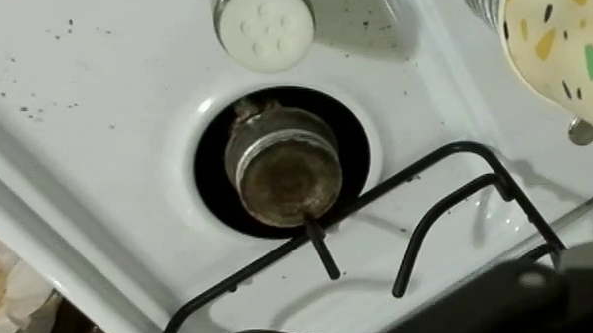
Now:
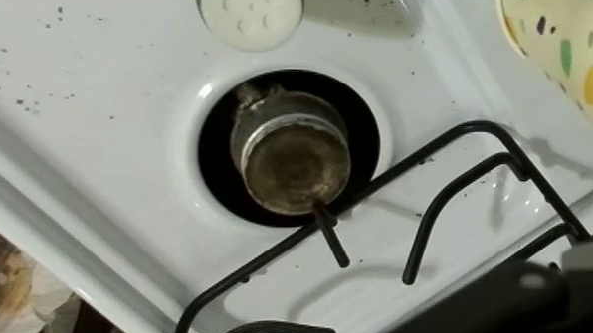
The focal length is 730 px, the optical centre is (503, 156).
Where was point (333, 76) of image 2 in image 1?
[329, 94]
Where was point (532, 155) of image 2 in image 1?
[516, 176]
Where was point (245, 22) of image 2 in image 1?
[260, 44]
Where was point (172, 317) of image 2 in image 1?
[158, 323]
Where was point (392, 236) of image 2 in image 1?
[377, 250]
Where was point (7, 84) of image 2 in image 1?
[12, 92]
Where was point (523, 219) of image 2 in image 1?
[504, 237]
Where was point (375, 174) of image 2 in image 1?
[364, 189]
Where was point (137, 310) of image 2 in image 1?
[124, 315]
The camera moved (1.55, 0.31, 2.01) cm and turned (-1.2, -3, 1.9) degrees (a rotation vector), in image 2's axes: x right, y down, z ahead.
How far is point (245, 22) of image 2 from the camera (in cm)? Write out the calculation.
In image 1: (260, 44)
Lens distortion: small
With the camera's turn undone = (260, 44) rotated by (1.2, 3, -1.9) degrees = (297, 38)
Disparity in x = 297 − 245 = 52 px
Pixels from centre = 297 − 503 = -206 px
Depth = (focal length × move right − pixels from centre × move ahead) / disparity = (730 × 1.55 − (-206) × 2.01) / 52 = (1131.5 − (-414.06)) / 52 = 1545.56 / 52 = 29.7 cm
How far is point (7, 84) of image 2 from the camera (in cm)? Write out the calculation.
In image 1: (12, 92)
Lens distortion: small
With the camera's turn undone = (12, 92) rotated by (1.2, 3, -1.9) degrees = (63, 94)
Disparity in x = 63 − 7 = 56 px
Pixels from centre = 63 − 503 = -440 px
Depth = (focal length × move right − pixels from centre × move ahead) / disparity = (730 × 1.55 − (-440) × 2.01) / 56 = (1131.5 − (-884.4)) / 56 = 2015.9 / 56 = 36.0 cm
